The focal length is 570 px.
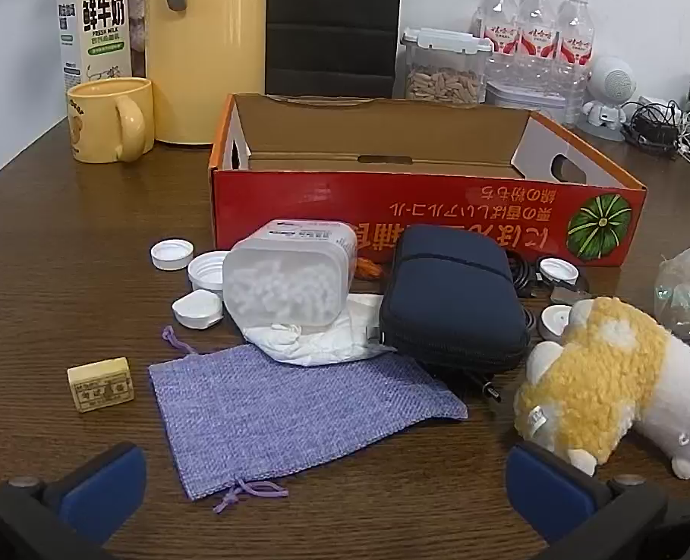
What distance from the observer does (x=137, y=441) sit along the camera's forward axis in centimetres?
24.9

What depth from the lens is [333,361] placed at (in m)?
0.29

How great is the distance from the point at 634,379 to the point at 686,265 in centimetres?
14.7

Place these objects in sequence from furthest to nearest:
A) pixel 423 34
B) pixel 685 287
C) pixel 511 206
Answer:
pixel 423 34 > pixel 511 206 > pixel 685 287

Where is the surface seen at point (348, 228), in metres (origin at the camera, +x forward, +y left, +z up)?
(0.356, -0.002, 0.033)

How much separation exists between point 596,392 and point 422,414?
3.20 inches

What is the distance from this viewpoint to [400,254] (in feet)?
1.07

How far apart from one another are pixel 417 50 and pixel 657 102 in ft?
1.43

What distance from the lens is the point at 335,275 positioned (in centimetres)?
30.4

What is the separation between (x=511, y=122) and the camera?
0.59 metres

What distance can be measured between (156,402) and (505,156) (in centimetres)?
48.5

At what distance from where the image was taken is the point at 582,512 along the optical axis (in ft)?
0.32

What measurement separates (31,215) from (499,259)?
39.3cm

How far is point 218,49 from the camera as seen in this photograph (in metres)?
0.57

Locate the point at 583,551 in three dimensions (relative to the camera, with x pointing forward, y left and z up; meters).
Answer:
(0.070, -0.035, -0.039)

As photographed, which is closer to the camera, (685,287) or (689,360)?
(689,360)

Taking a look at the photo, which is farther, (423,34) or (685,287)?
(423,34)

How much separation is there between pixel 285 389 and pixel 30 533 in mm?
209

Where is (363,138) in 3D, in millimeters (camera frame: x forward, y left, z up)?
(590, -20, 150)

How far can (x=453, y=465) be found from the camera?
251mm

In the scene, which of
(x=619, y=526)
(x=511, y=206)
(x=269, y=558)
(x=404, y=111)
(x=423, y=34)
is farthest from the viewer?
(x=423, y=34)

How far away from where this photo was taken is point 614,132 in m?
0.84

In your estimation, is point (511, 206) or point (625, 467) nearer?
point (625, 467)
